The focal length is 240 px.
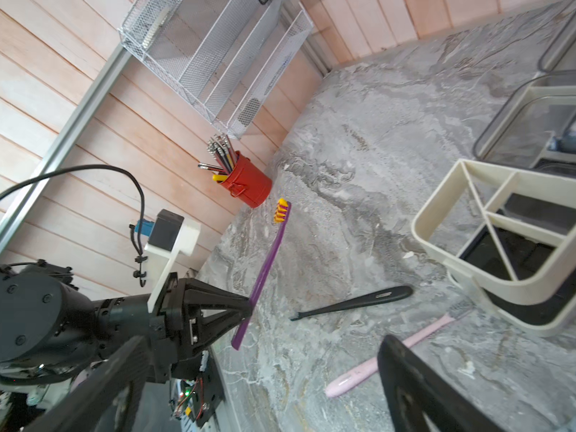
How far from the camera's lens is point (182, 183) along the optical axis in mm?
665

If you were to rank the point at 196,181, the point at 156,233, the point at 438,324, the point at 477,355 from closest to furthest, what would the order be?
the point at 156,233, the point at 477,355, the point at 438,324, the point at 196,181

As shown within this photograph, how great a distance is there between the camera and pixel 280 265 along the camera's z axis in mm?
480

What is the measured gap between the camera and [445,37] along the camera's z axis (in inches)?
18.34

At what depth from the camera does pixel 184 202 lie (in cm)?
68.3

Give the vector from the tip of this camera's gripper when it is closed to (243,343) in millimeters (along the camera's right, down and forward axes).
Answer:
(-77, 175, 354)

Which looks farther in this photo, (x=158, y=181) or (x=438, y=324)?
(x=158, y=181)

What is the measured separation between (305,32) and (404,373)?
0.73m

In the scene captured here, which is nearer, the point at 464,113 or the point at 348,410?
the point at 348,410

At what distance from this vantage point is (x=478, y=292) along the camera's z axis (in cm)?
22.4

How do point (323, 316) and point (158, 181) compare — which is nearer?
point (323, 316)

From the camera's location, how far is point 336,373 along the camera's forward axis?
0.32 meters

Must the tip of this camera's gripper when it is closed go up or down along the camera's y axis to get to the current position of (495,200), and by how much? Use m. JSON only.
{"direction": "up", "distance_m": 0.060}

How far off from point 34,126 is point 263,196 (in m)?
0.54

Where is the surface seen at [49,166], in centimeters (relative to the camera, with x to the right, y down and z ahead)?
(-54.4, -10.5, 49.5)

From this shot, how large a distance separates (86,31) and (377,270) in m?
0.74

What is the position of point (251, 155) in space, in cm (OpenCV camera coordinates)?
(-11.5, -17.3, 72.6)

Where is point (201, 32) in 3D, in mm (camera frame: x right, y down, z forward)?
(-201, -395, 535)

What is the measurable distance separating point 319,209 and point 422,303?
0.770 feet

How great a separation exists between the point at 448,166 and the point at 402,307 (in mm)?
186

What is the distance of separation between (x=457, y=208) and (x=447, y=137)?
0.372 ft

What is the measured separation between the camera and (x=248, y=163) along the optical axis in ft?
1.97

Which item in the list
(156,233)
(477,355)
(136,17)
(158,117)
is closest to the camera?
(156,233)

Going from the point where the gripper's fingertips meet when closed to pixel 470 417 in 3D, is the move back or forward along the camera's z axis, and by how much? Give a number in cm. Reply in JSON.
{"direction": "back", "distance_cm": 2.7}

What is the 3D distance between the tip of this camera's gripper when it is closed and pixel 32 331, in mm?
182

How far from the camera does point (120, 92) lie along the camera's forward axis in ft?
1.79

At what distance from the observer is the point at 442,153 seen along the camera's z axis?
0.36m
